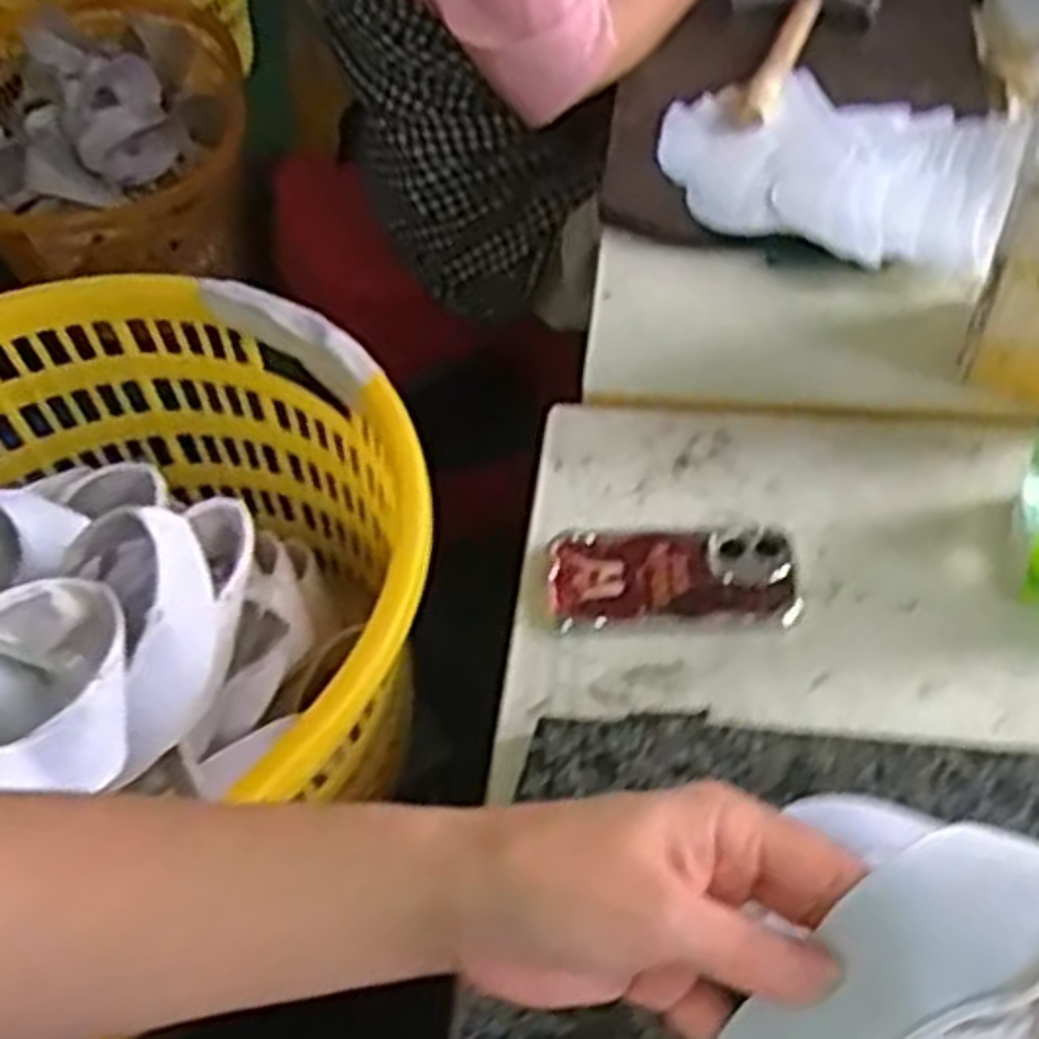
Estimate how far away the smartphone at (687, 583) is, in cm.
80.6
